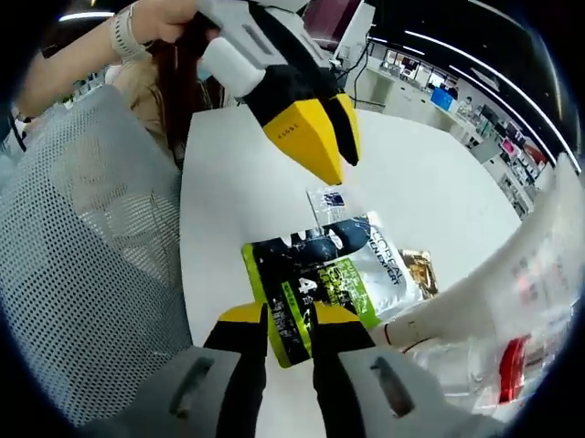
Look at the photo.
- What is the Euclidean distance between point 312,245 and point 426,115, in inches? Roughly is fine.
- That's roughly 102 inches.
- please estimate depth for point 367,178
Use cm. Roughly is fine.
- About 27 centimetres.
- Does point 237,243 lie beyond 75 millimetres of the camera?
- Yes
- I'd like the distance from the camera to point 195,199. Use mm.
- The camera is 205 millimetres from point 195,199.
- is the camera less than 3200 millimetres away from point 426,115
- Yes
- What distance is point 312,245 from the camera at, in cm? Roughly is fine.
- That's 19 centimetres.
